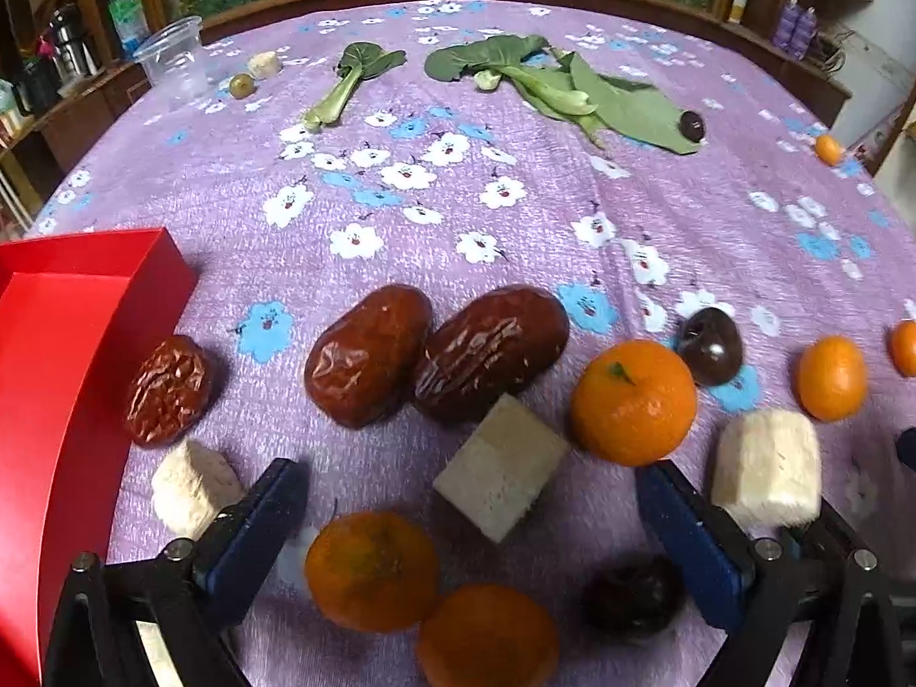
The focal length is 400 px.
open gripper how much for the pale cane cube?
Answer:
2.1 cm
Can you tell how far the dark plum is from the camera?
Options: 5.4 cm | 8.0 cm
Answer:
8.0 cm
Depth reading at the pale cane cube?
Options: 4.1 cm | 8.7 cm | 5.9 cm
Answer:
8.7 cm
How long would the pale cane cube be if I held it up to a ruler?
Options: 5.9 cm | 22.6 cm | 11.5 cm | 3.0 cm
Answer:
3.0 cm
